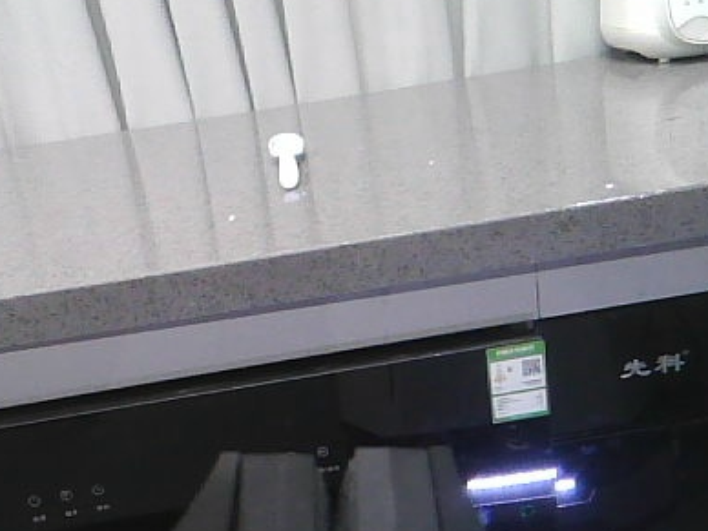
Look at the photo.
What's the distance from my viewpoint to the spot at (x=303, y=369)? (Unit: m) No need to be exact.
0.7 m
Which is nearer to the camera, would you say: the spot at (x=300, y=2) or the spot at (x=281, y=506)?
the spot at (x=281, y=506)
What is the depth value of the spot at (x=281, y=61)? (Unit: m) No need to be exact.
1.2 m
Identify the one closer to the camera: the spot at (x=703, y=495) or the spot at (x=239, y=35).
the spot at (x=703, y=495)
